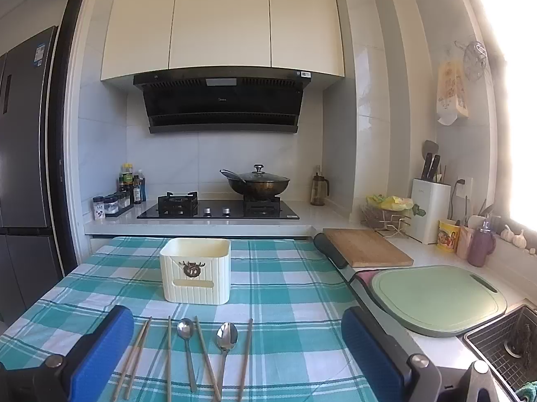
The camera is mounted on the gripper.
Input: Please determine how far apart the cream ribbed utensil box near (196, 267) and the green board near (437, 300) are. Measure in centimetres. A rough figure will do.
Output: 56 cm
Input: Not the length, the width: how wide is the cream ribbed utensil box? Measure in centimetres. A rough figure will do.
Output: 16 cm
Input: Guess how far the cream ribbed utensil box is from the lens. Measure in centimetres. A rough figure will do.
Output: 55 cm
